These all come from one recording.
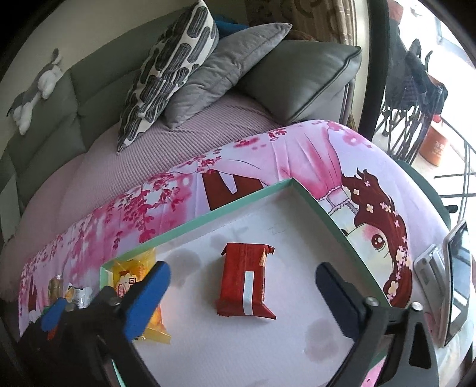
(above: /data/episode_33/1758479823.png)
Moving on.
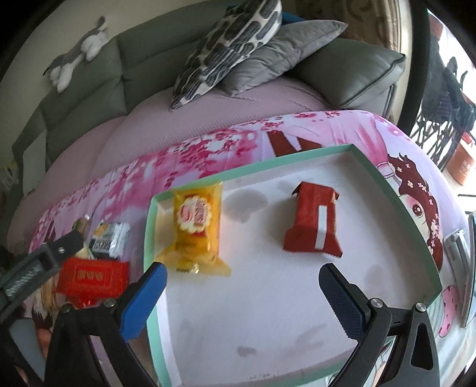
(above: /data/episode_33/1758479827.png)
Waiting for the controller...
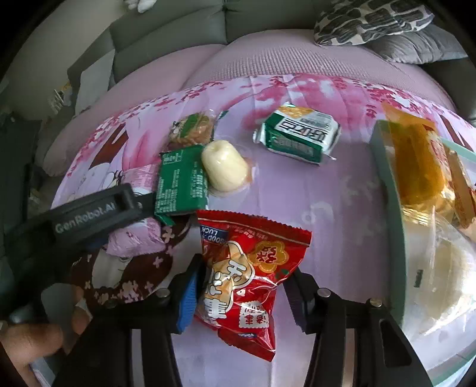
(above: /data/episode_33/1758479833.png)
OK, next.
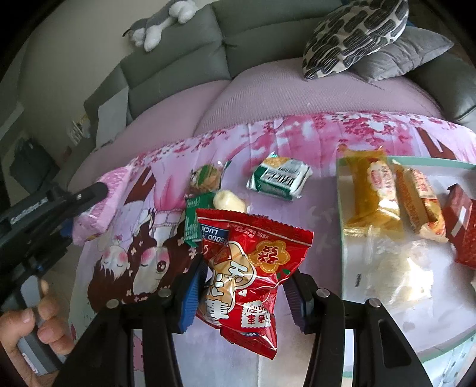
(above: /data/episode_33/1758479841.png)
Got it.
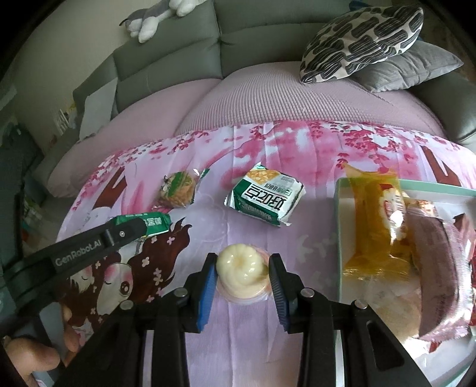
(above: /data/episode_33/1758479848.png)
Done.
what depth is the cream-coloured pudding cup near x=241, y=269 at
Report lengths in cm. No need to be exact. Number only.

11

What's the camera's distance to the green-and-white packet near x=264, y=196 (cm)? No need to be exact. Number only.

18

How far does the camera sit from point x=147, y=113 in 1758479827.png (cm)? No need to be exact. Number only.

48

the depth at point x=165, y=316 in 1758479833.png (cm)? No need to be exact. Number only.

6

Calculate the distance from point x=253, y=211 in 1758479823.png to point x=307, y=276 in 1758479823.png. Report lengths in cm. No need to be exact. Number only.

10

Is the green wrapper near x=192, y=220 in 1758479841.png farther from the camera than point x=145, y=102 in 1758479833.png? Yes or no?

no

